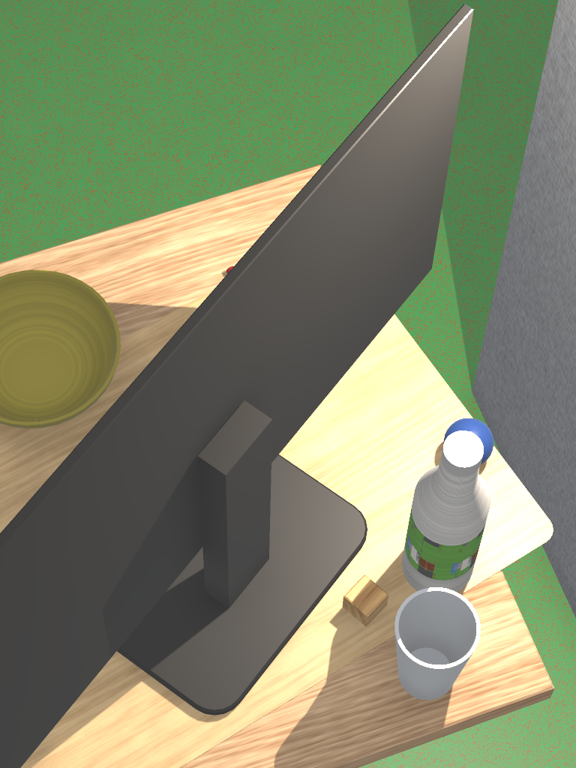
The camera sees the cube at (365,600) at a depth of 1.7 meters.
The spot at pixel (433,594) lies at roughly 1.6 meters from the camera.
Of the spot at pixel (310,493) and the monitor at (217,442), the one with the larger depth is the spot at pixel (310,493).
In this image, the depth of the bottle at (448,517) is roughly 1.6 meters.
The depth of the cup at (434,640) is 1.7 meters.
